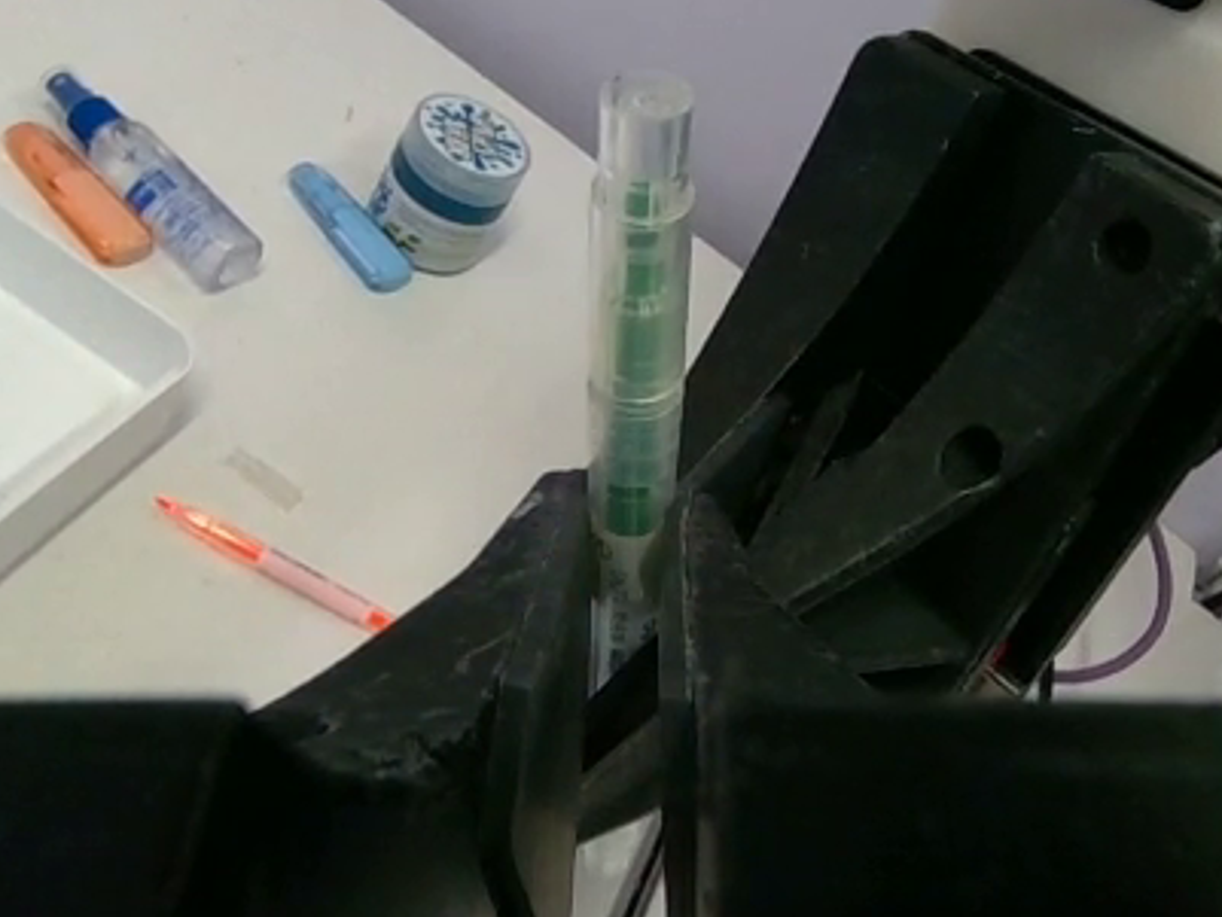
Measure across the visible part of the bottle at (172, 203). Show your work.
True size ≈ 13.4 cm
Edges: (50, 74), (242, 278)
Size in pixels = √((242 − 50)² + (278 − 74)²) = 280 px
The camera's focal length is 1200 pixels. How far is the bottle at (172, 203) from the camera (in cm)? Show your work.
Depth = focal length × true size ÷ size in pixels = 1200 × 13.4 ÷ 280 = 57.4 cm
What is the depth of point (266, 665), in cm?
43.9
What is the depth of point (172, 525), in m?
0.456
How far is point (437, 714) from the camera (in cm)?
7.7
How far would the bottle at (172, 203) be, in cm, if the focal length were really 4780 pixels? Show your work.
Depth = focal length × true size ÷ size in pixels = 4780 × 13.4 ÷ 280 = 228.8 cm
